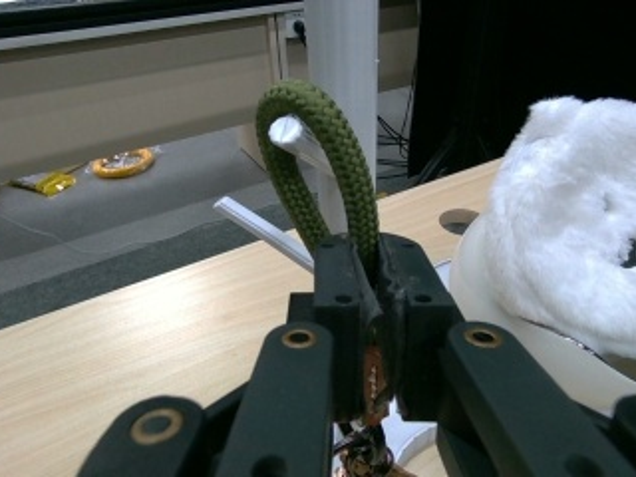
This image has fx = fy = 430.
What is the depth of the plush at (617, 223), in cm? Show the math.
Physical size ≈ 12.6 cm
Endpoints: (617, 100), (617, 354)
Size in pixels = 354 - 100 = 254 px
Distance = focal length * physical size / size in pixels = 430 * 12.6 / 254 = 21.3 cm
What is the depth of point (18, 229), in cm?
167.5
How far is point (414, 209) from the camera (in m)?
0.475
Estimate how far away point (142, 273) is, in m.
1.440
